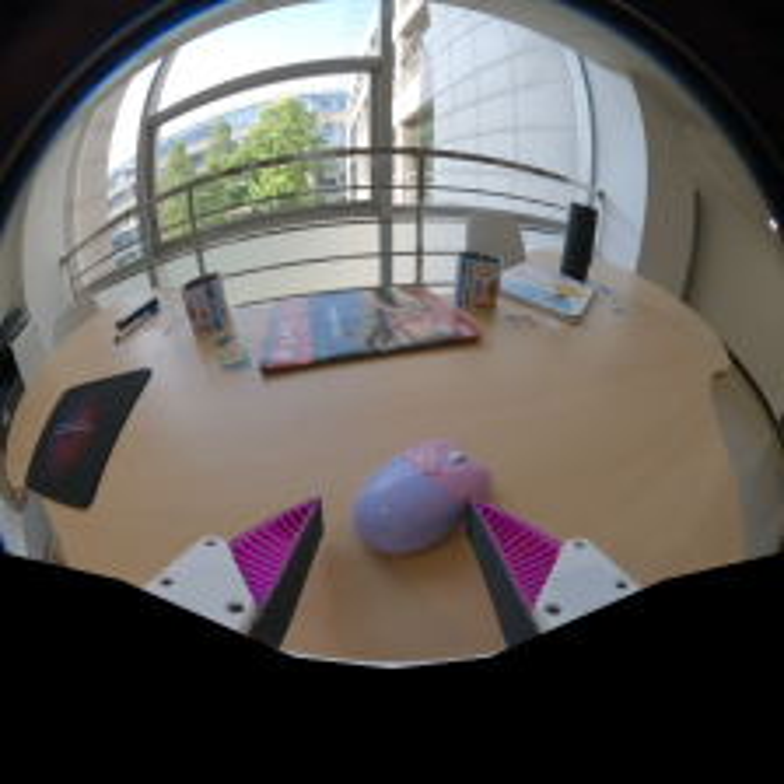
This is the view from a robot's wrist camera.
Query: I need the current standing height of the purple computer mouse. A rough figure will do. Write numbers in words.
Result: four centimetres
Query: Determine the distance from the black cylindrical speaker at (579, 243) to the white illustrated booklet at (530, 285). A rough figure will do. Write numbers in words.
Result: twenty-five centimetres
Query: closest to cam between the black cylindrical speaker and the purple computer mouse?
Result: the purple computer mouse
